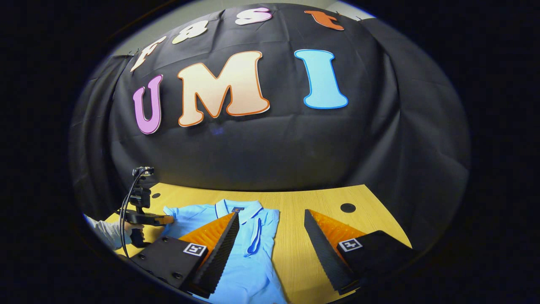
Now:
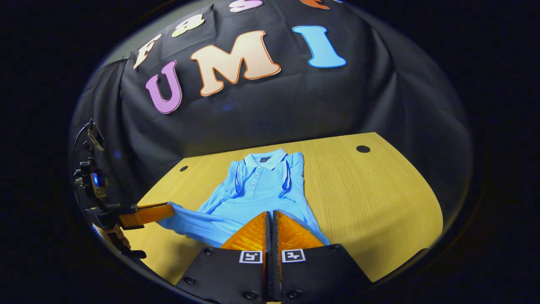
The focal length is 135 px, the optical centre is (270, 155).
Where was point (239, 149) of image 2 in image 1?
[214, 189]
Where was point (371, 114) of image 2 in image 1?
[364, 163]
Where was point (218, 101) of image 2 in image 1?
[196, 135]
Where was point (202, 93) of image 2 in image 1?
[180, 122]
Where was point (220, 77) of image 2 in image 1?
[201, 107]
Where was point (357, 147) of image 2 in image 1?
[342, 206]
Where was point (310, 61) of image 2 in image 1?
[306, 99]
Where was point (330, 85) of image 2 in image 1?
[324, 131]
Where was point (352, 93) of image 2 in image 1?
[347, 140]
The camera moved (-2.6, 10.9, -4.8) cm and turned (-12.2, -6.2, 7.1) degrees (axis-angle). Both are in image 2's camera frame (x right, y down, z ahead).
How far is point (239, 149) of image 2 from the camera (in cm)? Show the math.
Match in image 1: (214, 189)
Lens distortion: too large to triangulate
Estimated depth ≈ 65.6 cm
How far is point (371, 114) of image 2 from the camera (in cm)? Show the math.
Match in image 1: (364, 163)
Lens distortion: too large to triangulate
Estimated depth ≈ 48.8 cm
